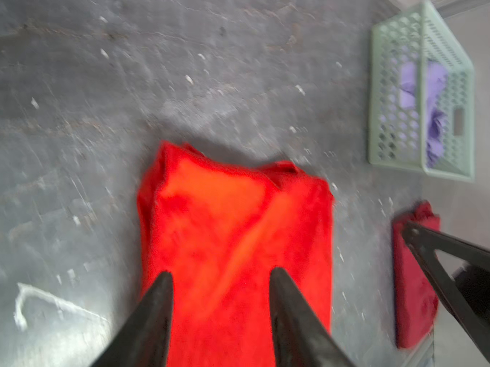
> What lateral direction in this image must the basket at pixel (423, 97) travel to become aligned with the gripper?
left
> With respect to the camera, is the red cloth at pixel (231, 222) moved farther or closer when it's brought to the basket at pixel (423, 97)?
farther
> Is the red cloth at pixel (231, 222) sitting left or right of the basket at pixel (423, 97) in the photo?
left
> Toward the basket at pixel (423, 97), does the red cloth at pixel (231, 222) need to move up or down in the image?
up
